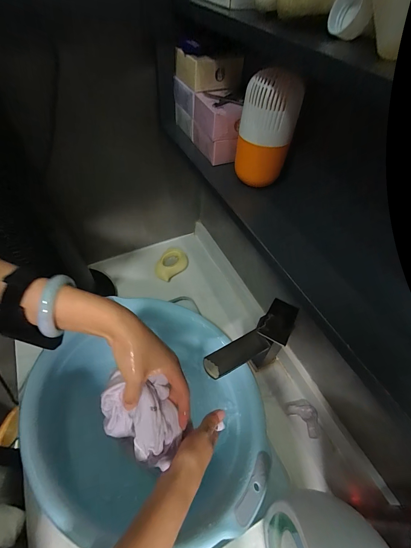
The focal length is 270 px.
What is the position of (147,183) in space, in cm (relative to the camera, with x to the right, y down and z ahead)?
(-14.1, -21.8, 64.4)

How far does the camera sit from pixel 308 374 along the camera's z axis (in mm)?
502

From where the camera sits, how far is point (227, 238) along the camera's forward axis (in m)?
0.683

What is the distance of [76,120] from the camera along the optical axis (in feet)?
1.583

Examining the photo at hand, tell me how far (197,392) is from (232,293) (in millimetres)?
233

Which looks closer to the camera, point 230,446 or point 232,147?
point 232,147

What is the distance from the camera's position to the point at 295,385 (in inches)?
20.96

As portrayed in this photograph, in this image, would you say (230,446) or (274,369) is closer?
(230,446)

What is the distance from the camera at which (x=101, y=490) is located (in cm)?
41.4

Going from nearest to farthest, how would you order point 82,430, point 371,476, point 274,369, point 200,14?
point 200,14
point 371,476
point 82,430
point 274,369

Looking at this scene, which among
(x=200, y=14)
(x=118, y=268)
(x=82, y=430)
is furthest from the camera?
(x=118, y=268)

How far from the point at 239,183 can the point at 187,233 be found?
1.375ft

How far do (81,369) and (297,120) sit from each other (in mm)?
531

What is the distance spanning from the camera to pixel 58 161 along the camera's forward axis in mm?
516

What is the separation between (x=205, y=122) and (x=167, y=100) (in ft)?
0.655

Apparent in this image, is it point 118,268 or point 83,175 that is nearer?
point 83,175

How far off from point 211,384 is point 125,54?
23.86 inches

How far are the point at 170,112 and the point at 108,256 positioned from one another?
14.84 inches

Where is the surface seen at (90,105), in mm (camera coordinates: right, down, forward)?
(-203, -297, 468)

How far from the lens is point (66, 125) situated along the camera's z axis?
0.481m

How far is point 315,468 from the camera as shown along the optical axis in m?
0.456

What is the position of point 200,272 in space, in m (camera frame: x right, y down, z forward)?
(-0.015, -0.005, 0.681)

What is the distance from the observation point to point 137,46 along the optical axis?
399 millimetres
